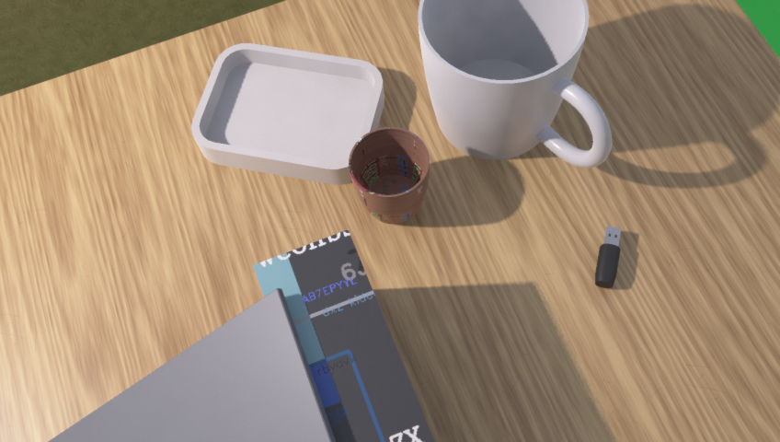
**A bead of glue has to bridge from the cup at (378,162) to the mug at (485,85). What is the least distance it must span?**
2.4 centimetres

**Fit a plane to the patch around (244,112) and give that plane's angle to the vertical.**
90 deg

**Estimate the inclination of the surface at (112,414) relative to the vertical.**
61 deg

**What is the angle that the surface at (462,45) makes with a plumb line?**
8 deg

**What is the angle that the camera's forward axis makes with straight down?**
27 deg

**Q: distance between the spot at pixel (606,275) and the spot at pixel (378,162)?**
14.8 centimetres

